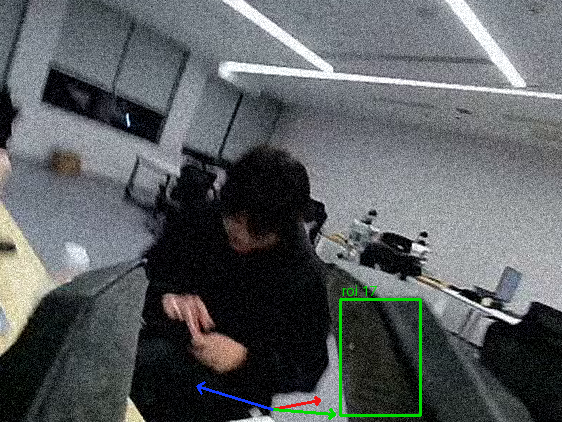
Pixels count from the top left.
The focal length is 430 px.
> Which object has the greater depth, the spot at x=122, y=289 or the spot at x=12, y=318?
the spot at x=12, y=318
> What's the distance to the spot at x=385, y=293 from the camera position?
approximately 76 mm
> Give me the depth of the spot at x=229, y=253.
approximately 1086 mm
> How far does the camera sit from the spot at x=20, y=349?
approximately 59 mm
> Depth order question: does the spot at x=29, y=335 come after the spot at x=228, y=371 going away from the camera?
no
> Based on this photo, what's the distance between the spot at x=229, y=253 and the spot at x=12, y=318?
approximately 523 mm
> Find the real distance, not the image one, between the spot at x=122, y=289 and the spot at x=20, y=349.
approximately 23 mm
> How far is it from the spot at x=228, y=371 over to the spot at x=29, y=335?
approximately 981 mm
